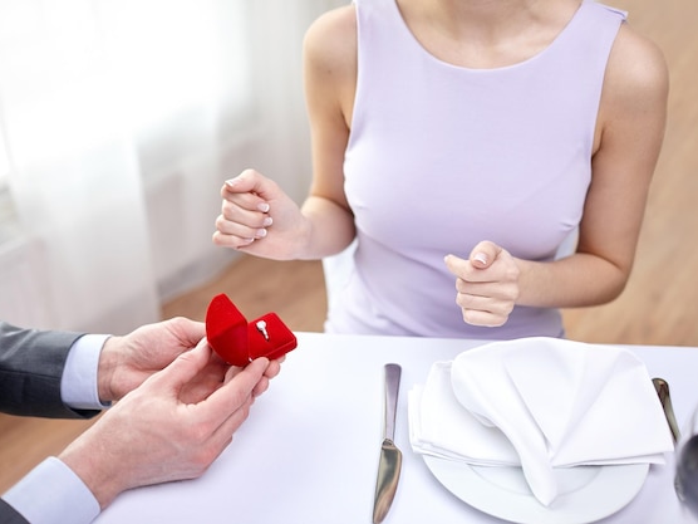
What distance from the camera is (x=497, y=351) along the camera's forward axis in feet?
2.86

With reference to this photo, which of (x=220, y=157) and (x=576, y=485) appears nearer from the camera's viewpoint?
(x=576, y=485)

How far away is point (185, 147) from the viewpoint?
243 centimetres

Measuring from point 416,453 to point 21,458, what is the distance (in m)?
1.43

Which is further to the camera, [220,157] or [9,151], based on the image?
[220,157]

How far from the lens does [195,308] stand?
248cm

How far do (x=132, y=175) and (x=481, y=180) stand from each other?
3.89ft

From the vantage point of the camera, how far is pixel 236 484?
0.83 m

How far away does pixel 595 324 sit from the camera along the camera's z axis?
2.41m

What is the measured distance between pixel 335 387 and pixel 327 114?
1.64ft

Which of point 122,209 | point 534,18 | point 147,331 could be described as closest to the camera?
point 147,331

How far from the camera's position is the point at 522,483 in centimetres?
81

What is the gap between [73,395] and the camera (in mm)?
1001

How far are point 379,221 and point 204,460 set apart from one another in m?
0.53

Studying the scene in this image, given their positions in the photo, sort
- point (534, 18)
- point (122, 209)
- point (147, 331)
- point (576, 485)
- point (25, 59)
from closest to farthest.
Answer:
point (576, 485) < point (147, 331) < point (534, 18) < point (25, 59) < point (122, 209)

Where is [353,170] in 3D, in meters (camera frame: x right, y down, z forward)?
(0.01, -0.14, 1.25)

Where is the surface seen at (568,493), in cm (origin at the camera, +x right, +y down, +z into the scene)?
(21, 22, 80)

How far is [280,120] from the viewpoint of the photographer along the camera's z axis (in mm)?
2686

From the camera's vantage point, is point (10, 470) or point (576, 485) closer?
point (576, 485)

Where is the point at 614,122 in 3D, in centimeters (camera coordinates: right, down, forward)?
(37, -19, 115)

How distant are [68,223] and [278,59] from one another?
916 mm

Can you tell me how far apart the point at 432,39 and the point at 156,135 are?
4.31ft

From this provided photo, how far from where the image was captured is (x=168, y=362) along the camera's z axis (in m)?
0.98
